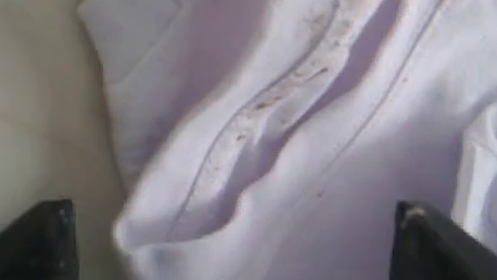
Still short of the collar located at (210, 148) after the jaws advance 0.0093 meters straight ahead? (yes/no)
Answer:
yes
